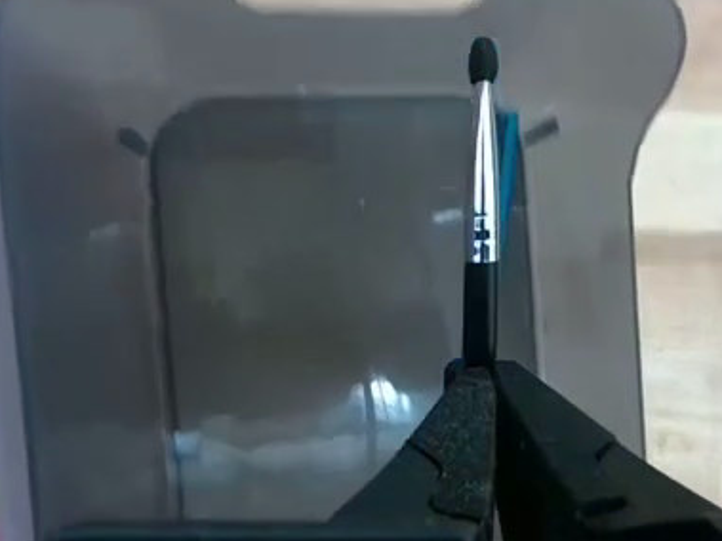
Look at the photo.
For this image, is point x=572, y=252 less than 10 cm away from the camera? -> No
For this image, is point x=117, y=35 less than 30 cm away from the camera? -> Yes
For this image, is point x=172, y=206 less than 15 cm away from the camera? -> No
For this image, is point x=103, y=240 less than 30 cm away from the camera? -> Yes
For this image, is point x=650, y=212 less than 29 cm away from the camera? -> Yes
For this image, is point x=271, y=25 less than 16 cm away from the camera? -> No
